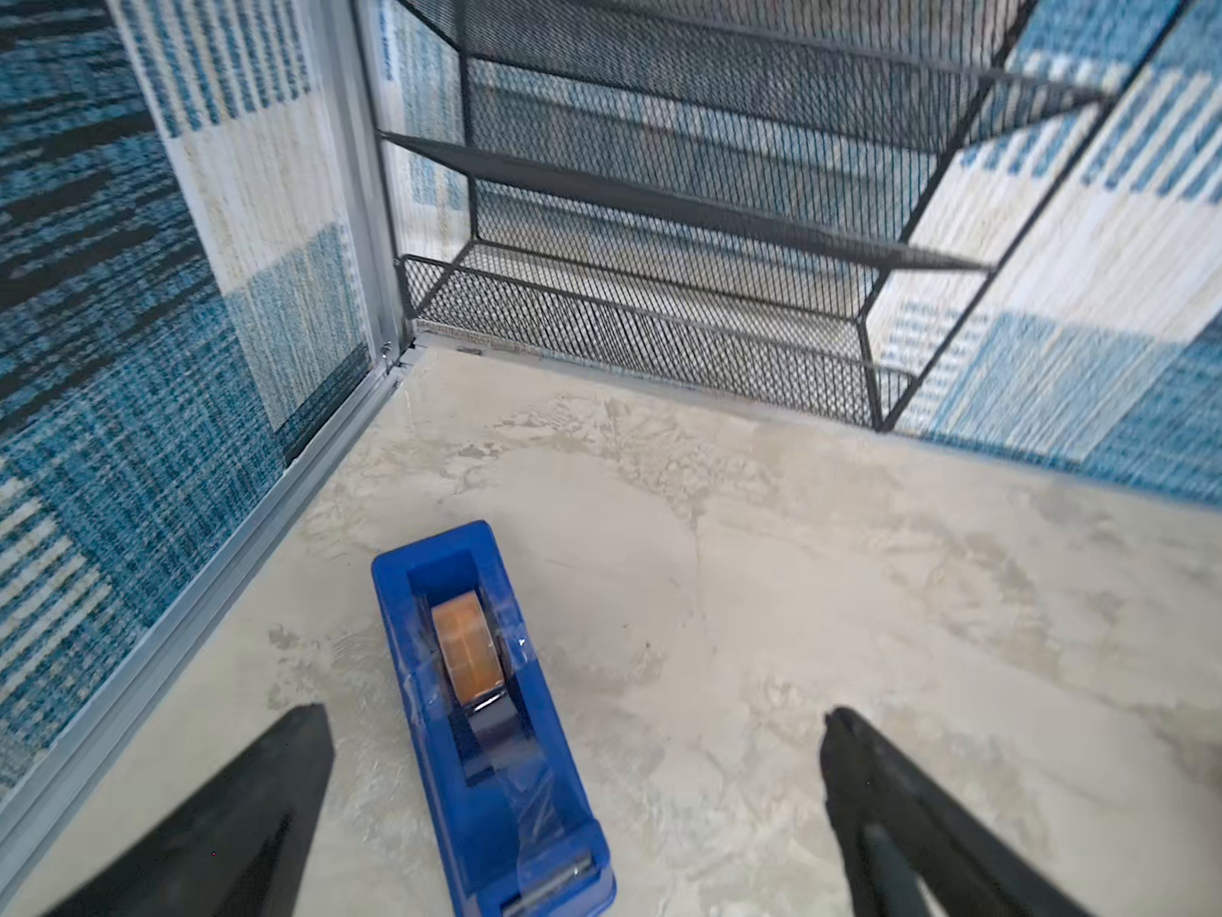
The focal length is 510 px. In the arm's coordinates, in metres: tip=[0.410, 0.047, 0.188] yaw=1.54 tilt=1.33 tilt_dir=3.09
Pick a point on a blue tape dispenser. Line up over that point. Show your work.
Blue tape dispenser: pixel (494, 715)
Going straight down, the gripper lands at: (539, 886)
Offset right in the image ~ -0.020 m
Offset up in the image ~ 0.054 m
Image right, in the arm's axes = (cos(yaw), sin(yaw)) = (cos(1.54), sin(1.54)) = (0.031, 1.000)
Image up, in the arm's axes = (-sin(yaw), cos(yaw)) = (-1.000, 0.031)
Move = offset right * image right + offset up * image up = -0.020 * (0.031, 1.000) + 0.054 * (-1.000, 0.031) = (-0.055, -0.018) m
Goal = tip + move = (0.410, 0.047) + (-0.055, -0.018) = (0.355, 0.029) m
Distance to move = sqrt((-0.055)**2 + (-0.018)**2) = 0.058 m
Lined up already (within 0.02 m)? 0.058 >= 0.02, so no
